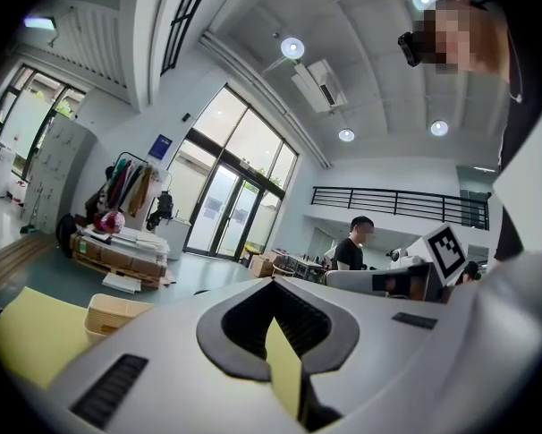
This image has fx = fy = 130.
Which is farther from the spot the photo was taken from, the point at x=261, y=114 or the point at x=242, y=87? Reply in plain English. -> Farther: the point at x=261, y=114
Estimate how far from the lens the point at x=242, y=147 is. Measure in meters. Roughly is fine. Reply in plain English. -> I'd say 3.5 metres.
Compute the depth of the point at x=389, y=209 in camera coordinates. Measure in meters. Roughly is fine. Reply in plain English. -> The depth is 3.4 metres.
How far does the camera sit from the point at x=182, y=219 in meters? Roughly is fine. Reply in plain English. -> 2.5 metres.
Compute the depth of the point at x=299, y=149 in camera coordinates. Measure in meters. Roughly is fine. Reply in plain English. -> Roughly 4.8 metres from the viewpoint.
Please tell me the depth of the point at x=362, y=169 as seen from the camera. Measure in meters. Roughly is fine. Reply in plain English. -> Somewhere near 4.4 metres.
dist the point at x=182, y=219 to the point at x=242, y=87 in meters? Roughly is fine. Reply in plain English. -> 3.8 metres
